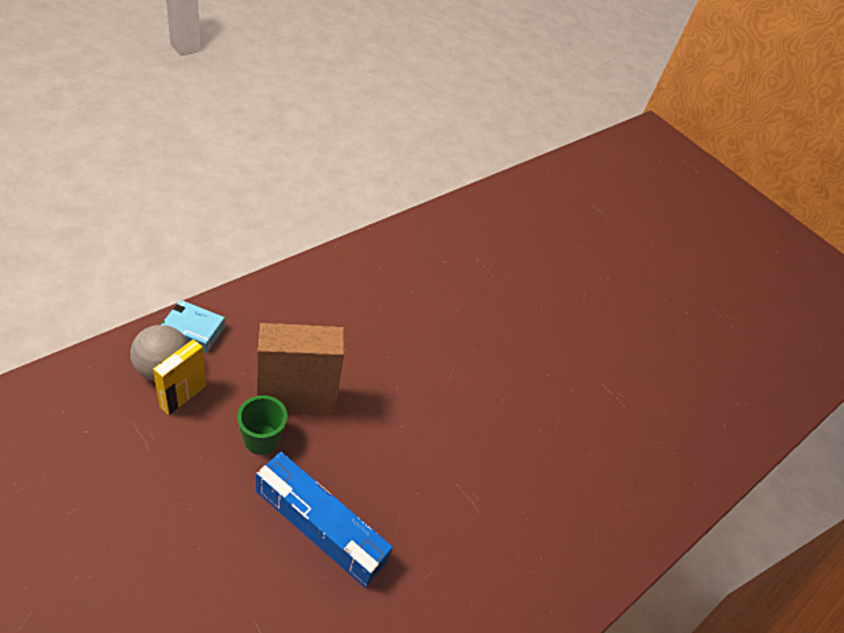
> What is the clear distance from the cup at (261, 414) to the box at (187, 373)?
2.4 in
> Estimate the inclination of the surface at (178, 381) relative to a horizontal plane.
90 deg
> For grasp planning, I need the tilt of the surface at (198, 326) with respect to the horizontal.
0 deg
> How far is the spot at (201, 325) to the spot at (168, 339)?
2.6 in
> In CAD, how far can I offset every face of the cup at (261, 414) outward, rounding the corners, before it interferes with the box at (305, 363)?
0.3 in
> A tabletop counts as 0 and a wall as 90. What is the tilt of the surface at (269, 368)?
90 deg
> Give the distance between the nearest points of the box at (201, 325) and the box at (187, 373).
1.3 in
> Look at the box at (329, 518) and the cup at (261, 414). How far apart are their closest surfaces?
0.6 in
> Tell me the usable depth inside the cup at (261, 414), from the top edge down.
1.6 in
